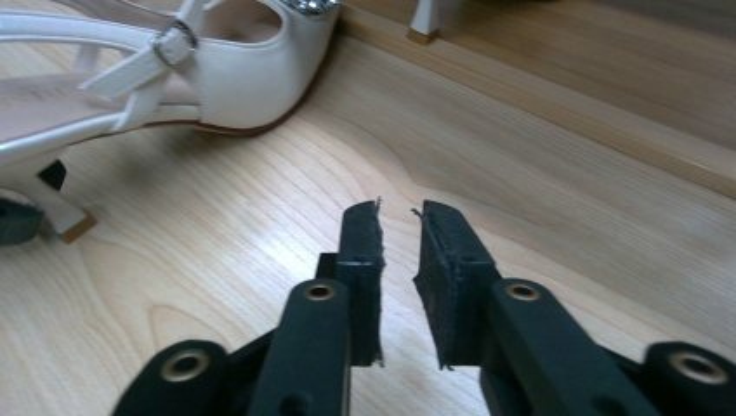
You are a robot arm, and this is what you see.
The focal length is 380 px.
Operator: Where in the image can you see a sandal?
Robot: x=235, y=89
Operator: From the camera's point of view, is the point at x=205, y=250 or the point at x=259, y=18 farther away?
Robot: The point at x=259, y=18.
Operator: Determine whether the point at x=158, y=357 is located at a distance greater than 5 inches from the camera. True or false?
Robot: False.
